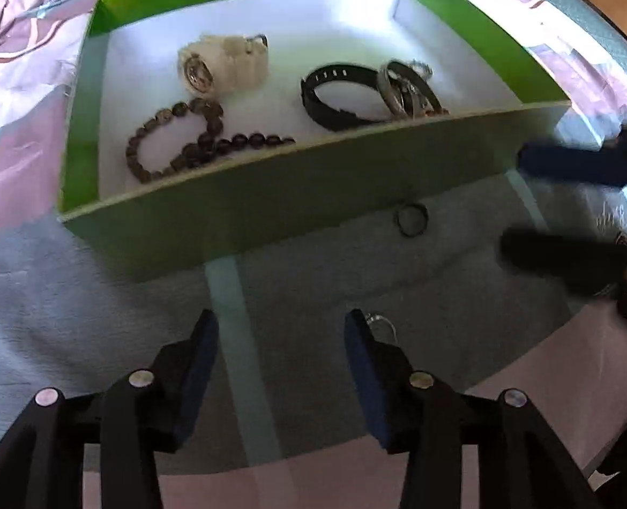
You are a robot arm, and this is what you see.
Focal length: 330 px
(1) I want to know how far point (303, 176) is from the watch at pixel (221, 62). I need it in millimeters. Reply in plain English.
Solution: Between point (303, 176) and the watch at pixel (221, 62), the distance is 114 mm.
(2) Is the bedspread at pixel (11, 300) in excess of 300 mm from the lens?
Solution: nope
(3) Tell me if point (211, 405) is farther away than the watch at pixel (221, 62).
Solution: nope
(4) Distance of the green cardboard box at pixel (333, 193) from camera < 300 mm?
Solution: yep
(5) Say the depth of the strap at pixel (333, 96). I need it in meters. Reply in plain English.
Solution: The distance from the camera to the strap at pixel (333, 96) is 0.211 m.
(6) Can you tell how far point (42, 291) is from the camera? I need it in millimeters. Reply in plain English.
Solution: From the viewpoint of this photo, point (42, 291) is 141 mm away.
